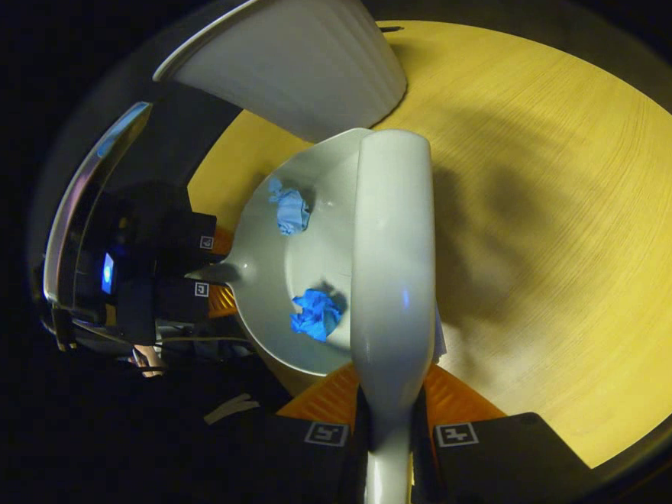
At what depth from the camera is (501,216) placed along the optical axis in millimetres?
128

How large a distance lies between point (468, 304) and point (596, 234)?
4.26 inches

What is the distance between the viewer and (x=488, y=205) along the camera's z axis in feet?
0.436

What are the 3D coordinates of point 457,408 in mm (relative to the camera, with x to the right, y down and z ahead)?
(46, 74, 72)

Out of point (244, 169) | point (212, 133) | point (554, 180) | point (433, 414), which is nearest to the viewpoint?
point (433, 414)

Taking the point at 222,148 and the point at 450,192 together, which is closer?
the point at 450,192

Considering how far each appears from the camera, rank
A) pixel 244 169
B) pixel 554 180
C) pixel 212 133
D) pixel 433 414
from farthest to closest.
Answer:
pixel 212 133 > pixel 244 169 > pixel 554 180 > pixel 433 414

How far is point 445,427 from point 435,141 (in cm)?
19.3

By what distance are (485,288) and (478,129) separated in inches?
5.17

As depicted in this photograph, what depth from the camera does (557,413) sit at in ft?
0.283

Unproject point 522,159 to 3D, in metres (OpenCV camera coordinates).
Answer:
(0.120, -0.074, 0.117)

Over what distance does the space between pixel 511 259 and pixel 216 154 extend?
479 mm

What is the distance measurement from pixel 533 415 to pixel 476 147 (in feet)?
0.594

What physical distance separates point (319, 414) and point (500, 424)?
70 millimetres

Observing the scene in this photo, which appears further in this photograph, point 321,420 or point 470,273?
point 470,273

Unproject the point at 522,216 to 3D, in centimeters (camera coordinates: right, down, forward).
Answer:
(11.6, -2.8, 12.0)

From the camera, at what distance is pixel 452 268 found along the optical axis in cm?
14.7

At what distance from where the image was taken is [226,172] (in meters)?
0.349

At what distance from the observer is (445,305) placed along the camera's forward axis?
0.487 feet

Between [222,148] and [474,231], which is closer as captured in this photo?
[474,231]

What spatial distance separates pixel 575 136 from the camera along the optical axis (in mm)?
90

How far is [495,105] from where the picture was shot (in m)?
0.125

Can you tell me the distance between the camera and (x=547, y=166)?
0.350 feet
